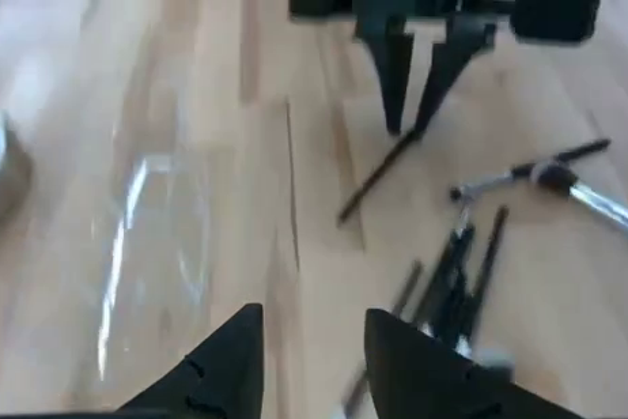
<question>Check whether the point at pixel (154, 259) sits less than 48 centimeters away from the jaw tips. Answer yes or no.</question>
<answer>yes</answer>
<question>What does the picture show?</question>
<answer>It shows a blurry view of a wooden tabletop where one gripper holds a thin dark stick near a group of slender dark items, with another gripper's fingers in the foreground.</answer>
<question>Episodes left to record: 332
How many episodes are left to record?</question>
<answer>332 episodes</answer>
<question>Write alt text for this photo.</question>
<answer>Two dark robot grippers over a wooden table with a clear object and some slender brush-like items.</answer>
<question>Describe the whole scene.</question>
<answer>A wooden surface is seen from a robot's gripper, whose dark fingers show at the bottom. Another dark gripper at the top holds a thin dark stick, and several dark, slender items, including what look like brushes, lie on the right. A clear, transparent object sits on the left.</answer>
